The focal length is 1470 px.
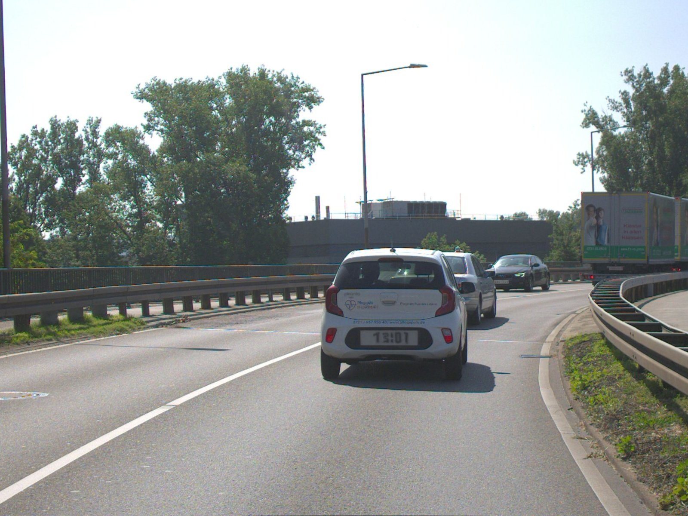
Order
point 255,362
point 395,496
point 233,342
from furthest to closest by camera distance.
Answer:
point 233,342 → point 255,362 → point 395,496

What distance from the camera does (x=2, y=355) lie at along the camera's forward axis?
18.9 metres

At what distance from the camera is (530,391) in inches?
598

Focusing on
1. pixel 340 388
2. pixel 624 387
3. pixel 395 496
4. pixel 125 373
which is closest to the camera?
pixel 395 496

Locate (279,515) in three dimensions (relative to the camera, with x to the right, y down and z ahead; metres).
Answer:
(-0.35, 1.40, 8.05)

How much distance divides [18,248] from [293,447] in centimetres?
2117

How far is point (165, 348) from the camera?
20591 millimetres

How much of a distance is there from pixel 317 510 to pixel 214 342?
13.7 metres

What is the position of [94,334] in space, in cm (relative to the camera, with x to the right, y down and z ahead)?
(-394, 121, 2332)

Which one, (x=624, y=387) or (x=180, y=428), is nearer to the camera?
(x=180, y=428)

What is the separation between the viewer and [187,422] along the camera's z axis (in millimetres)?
12197

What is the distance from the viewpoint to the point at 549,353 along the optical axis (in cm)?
2073

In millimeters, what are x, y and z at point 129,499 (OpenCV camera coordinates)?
(-1255, 1398, 8620)

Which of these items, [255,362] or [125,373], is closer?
[125,373]

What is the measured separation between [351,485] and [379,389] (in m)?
6.26

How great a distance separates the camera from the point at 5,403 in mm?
13651

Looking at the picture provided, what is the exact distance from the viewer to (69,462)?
992cm

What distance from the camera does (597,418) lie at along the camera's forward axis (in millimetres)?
12100

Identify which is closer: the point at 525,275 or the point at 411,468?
the point at 411,468

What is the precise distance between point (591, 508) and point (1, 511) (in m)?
3.32

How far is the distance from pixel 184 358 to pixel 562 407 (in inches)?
263

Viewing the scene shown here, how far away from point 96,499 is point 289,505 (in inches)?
45.6

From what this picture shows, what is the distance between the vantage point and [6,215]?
3058cm
